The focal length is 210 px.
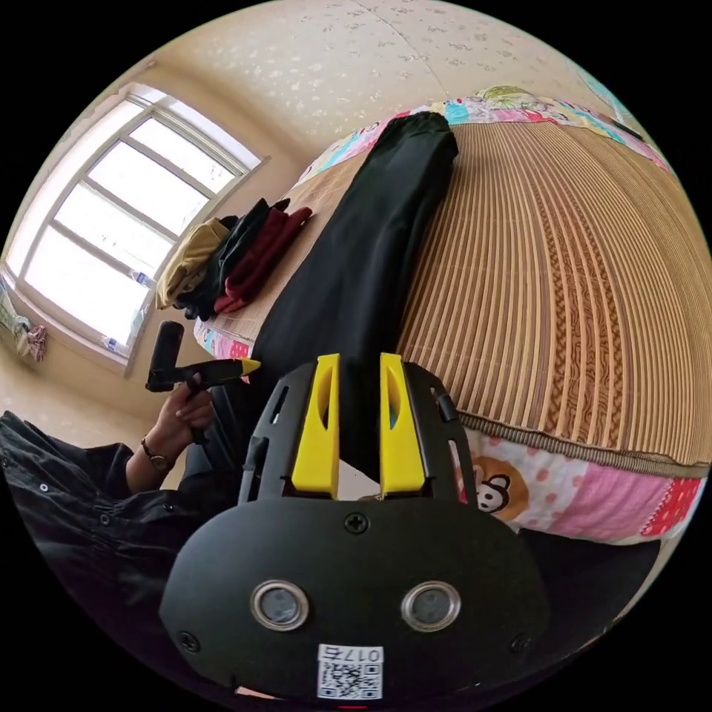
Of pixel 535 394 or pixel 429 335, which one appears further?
pixel 429 335

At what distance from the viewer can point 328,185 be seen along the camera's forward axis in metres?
0.60

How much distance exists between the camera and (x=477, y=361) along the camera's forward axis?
0.499ft

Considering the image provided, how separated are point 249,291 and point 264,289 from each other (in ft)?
0.14

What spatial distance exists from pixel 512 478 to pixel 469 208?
316 millimetres

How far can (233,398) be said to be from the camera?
1.351 ft

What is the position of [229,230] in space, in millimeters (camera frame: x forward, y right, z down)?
(557, -446, -463)

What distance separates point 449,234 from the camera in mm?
214

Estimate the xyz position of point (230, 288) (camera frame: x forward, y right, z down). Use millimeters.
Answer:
(418, -298, -173)

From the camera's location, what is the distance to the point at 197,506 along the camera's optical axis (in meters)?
0.23

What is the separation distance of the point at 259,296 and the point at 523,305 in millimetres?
522

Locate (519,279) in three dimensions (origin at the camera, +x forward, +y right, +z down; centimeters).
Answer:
(15.0, 15.4, -7.8)

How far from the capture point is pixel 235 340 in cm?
44.8

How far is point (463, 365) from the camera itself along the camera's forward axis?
0.516 feet

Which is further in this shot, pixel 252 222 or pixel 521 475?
pixel 252 222

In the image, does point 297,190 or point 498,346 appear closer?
point 498,346

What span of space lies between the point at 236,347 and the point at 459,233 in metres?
0.47

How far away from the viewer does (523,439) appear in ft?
0.37

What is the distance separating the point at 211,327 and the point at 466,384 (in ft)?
2.65

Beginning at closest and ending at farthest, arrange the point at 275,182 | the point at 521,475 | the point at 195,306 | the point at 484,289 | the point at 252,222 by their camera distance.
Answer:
1. the point at 521,475
2. the point at 484,289
3. the point at 252,222
4. the point at 195,306
5. the point at 275,182

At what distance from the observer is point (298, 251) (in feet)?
1.48

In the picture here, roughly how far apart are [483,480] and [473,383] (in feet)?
0.25

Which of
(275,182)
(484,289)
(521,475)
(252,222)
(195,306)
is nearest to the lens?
(521,475)
